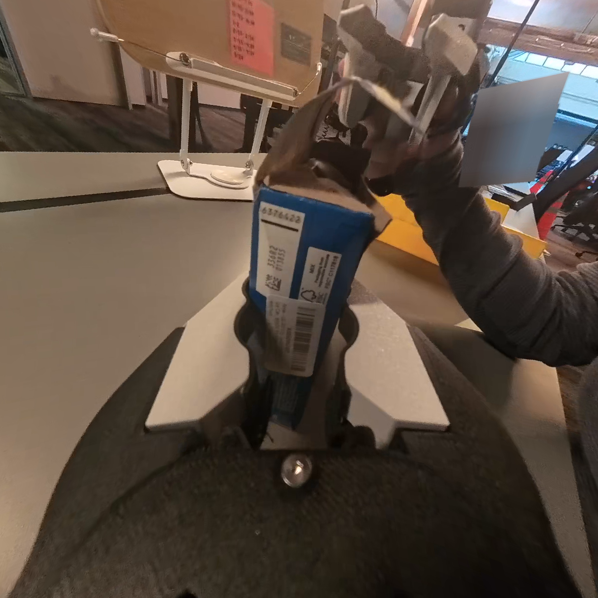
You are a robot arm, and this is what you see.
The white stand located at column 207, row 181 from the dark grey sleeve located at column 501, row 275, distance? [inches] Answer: approximately 18.8 inches
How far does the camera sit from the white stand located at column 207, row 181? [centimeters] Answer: approximately 46.8 centimeters
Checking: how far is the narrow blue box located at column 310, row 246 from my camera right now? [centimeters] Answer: approximately 8.8 centimeters
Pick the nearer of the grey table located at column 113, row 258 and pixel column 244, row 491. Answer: pixel column 244, row 491
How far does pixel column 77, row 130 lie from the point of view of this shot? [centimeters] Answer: approximately 224.3 centimeters
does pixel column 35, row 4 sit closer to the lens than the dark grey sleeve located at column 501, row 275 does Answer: no
